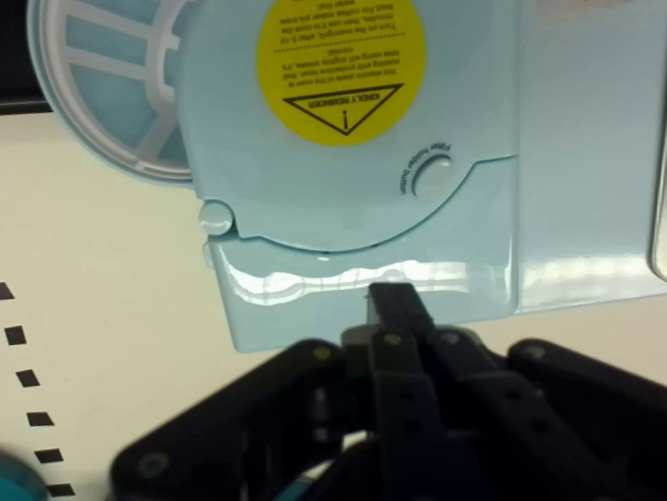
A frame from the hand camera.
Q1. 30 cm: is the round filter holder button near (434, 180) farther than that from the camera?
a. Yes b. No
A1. b

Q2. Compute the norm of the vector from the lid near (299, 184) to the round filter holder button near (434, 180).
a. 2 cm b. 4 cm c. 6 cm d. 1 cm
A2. c

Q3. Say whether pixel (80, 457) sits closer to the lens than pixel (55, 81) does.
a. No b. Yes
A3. a

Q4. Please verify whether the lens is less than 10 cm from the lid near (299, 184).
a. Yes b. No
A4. b

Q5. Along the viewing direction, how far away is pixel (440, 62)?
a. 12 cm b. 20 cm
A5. b

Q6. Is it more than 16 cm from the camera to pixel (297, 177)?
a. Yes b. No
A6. a

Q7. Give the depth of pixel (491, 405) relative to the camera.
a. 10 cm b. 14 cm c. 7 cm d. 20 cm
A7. a

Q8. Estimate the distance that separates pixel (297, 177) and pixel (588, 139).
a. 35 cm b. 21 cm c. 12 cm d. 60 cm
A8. c

